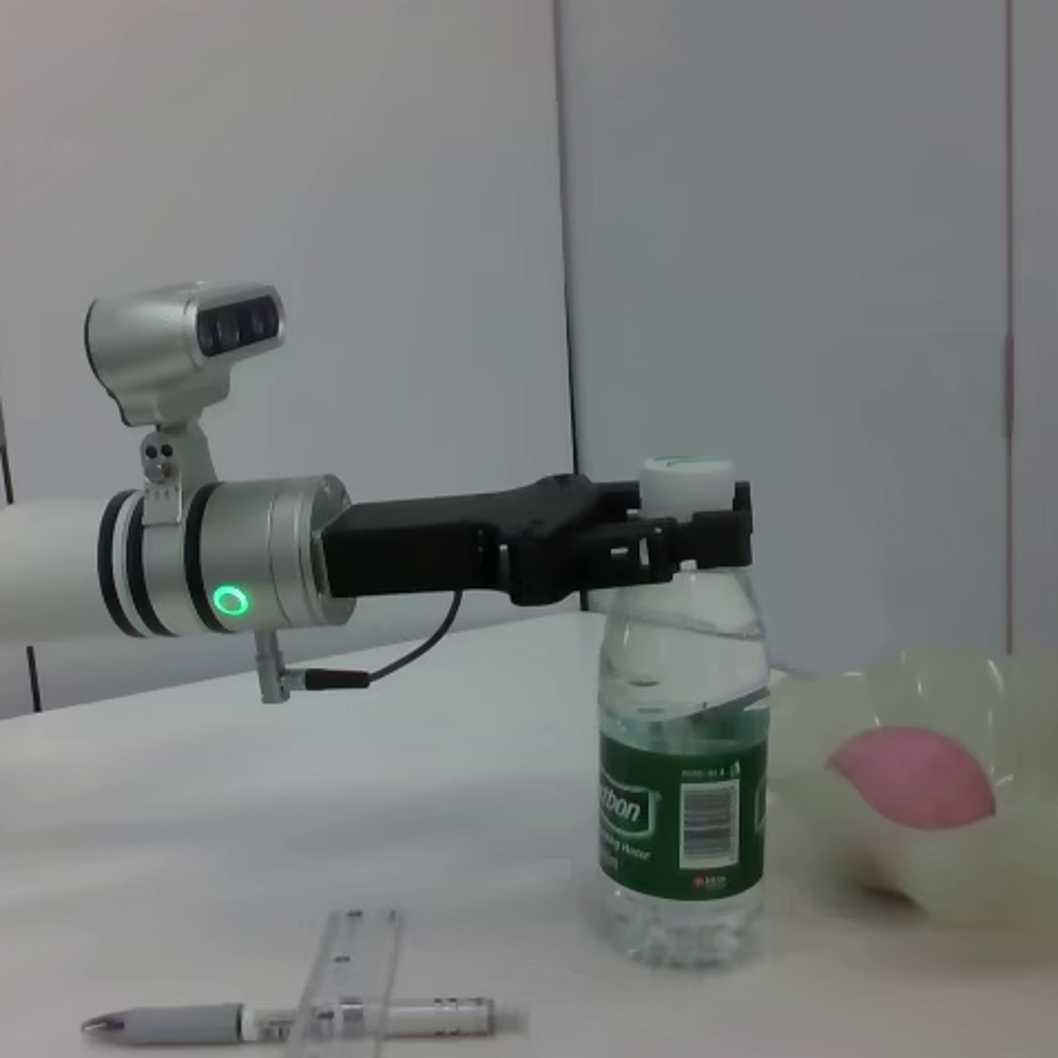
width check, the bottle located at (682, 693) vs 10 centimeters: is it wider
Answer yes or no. No
